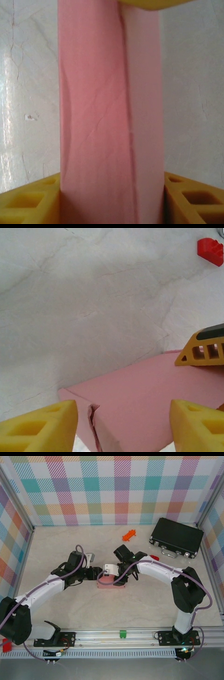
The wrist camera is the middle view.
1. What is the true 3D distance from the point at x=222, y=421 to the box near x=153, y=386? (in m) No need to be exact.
The distance from the point at x=222, y=421 to the box near x=153, y=386 is 0.06 m.
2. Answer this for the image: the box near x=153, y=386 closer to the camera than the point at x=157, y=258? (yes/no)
Yes
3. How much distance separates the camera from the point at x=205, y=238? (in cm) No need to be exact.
The point at x=205, y=238 is at a depth of 34 cm.
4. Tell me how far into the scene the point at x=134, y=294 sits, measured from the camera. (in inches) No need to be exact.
The estimated depth of the point at x=134, y=294 from the camera is 10 in.
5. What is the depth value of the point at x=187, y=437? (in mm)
In camera coordinates, the point at x=187, y=437 has a depth of 69 mm.
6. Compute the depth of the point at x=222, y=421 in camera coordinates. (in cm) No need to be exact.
In camera coordinates, the point at x=222, y=421 has a depth of 7 cm.
